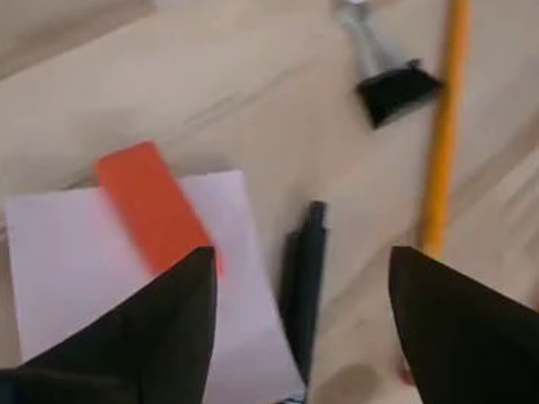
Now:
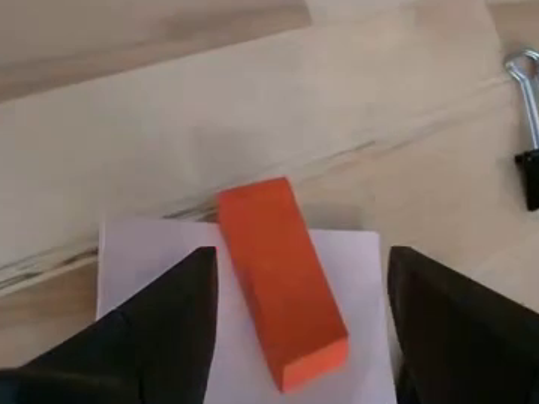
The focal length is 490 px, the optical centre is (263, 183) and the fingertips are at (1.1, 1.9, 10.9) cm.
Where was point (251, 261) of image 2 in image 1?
[132, 211]
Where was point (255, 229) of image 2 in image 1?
[131, 184]
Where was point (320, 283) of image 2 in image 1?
[188, 217]
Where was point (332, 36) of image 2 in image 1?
[177, 17]
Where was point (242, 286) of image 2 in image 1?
[127, 231]
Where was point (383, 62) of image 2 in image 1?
[227, 31]
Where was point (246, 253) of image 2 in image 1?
[128, 205]
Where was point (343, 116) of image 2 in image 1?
[198, 82]
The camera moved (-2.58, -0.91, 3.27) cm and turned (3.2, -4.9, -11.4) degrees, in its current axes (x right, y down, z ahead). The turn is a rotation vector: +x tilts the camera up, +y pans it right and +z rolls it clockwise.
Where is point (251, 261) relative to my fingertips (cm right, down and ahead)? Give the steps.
In image 1: (132, 211)
Lens distortion: small
Without the rotation = (132, 211) rotated by (-3.2, 4.9, 11.4) degrees = (170, 216)
Parallax in x = 170 - 251 = -81 px
Pixels from centre = 170 - 263 = -93 px
Depth = (focal length × move right - pixels from centre × move ahead) / parallax = (490 × (-2.58) - (-93) × 3.27) / (-81) = (-1264.2 - (-304.11)) / (-81) = -960.09 / (-81) = 11.9 cm
Right of the camera = (x - centre x) × depth / focal length = (251 - 263) × 11.9 / 490 = -0.3 cm
Down from the camera = (y - centre y) × depth / focal length = (261 - 183) × 11.9 / 490 = 1.9 cm
From the fingertips = (right, down, depth) - fingertips = (-0.3, 1.9, 11.9) - (1.1, 1.9, 10.9) = (-1.4, 0.0, 1.0) cm
Between the fingers? maybe
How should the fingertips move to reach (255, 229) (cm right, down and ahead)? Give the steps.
In image 1: (131, 184)
Lens distortion: small
Without the rotation = (131, 184) rotated by (-3.2, 4.9, 11.4) degrees = (174, 189)
Parallax in x = 174 - 255 = -81 px
Pixels from centre = 174 - 263 = -89 px
Depth = (focal length × move right - pixels from centre × move ahead) / parallax = (490 × (-2.58) - (-89) × 3.27) / (-81) = (-1264.2 - (-291.03)) / (-81) = -973.17 / (-81) = 12.0 cm
Right of the camera = (x - centre x) × depth / focal length = (255 - 263) × 12.0 / 490 = -0.2 cm
Down from the camera = (y - centre y) × depth / focal length = (229 - 183) × 12.0 / 490 = 1.1 cm
From the fingertips = (right, down, depth) - fingertips = (-0.2, 1.1, 12.0) - (1.1, 1.9, 10.9) = (-1.3, -0.8, 1.1) cm
Between the fingers? maybe
